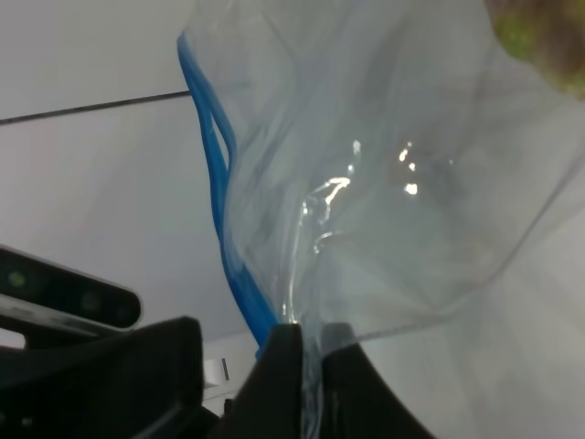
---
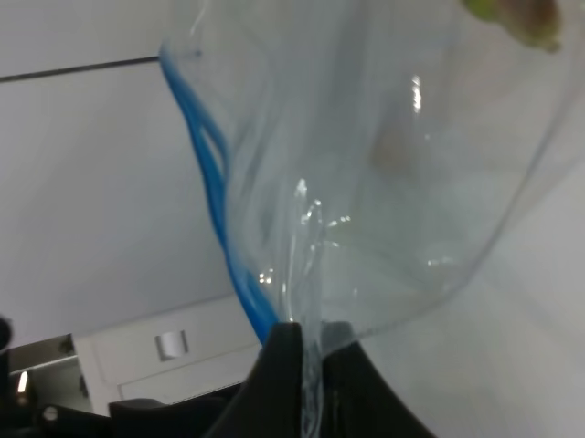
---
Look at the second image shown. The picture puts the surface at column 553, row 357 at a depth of 27.2 cm.
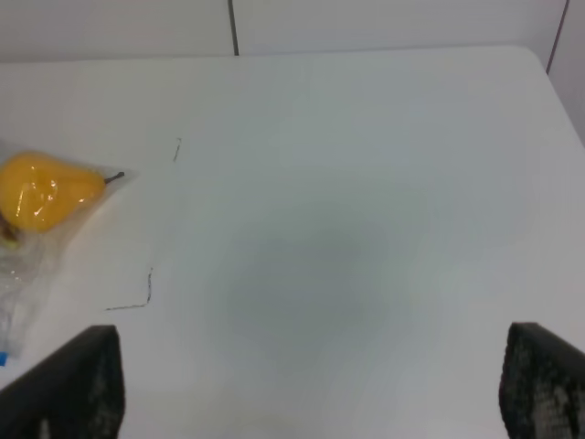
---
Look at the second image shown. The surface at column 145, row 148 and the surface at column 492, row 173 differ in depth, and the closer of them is the surface at column 492, row 173.
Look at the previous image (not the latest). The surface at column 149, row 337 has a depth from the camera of 115.1 cm.
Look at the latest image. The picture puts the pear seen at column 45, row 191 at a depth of 50.5 cm.
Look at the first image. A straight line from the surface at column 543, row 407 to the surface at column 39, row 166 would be 57.9 cm long.
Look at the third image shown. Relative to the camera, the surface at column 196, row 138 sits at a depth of 60.2 cm.
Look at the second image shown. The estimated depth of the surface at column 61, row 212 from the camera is 68.2 cm.
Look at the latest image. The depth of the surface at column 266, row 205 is 52.4 cm.
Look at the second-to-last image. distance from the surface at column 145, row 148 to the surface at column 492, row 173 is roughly 46.9 cm
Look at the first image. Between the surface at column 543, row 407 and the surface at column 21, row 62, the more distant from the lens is the surface at column 21, row 62.
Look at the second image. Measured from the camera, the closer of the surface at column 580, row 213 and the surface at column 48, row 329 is the surface at column 580, row 213.
